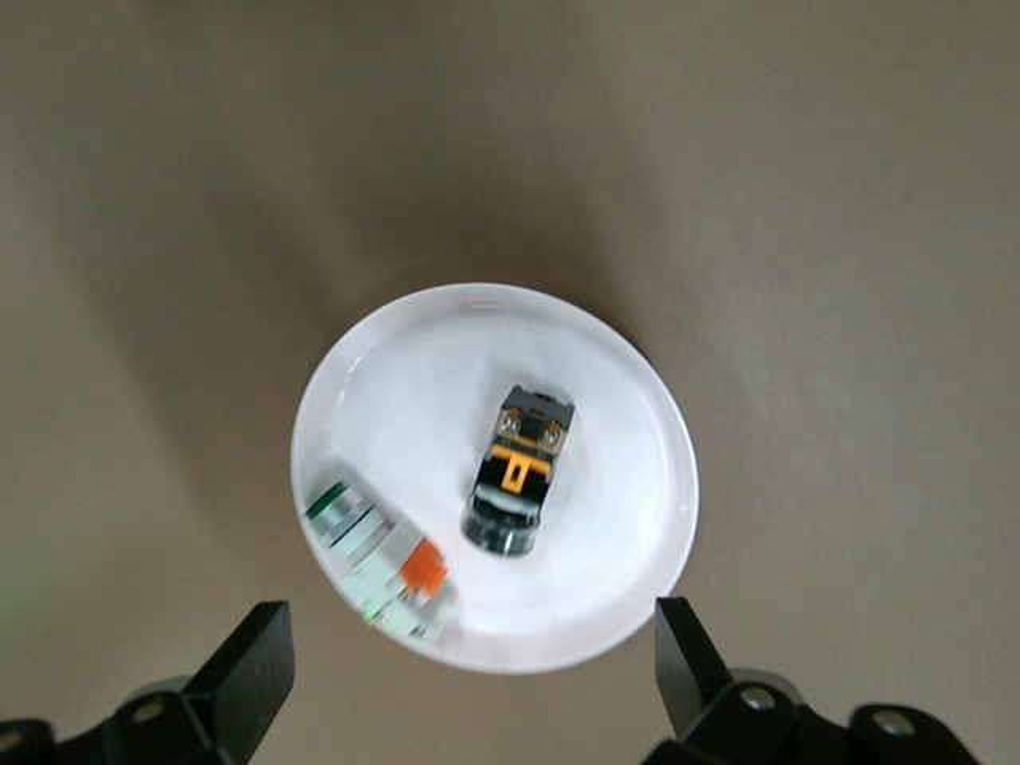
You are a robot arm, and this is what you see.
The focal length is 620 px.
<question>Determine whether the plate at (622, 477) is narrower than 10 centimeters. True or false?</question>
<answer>false</answer>
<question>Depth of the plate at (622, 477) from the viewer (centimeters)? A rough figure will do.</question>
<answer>I'd say 27 centimeters.</answer>
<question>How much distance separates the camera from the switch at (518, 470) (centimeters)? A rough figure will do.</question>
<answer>It's about 25 centimeters away.</answer>
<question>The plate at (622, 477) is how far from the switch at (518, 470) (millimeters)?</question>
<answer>Around 52 millimeters.</answer>
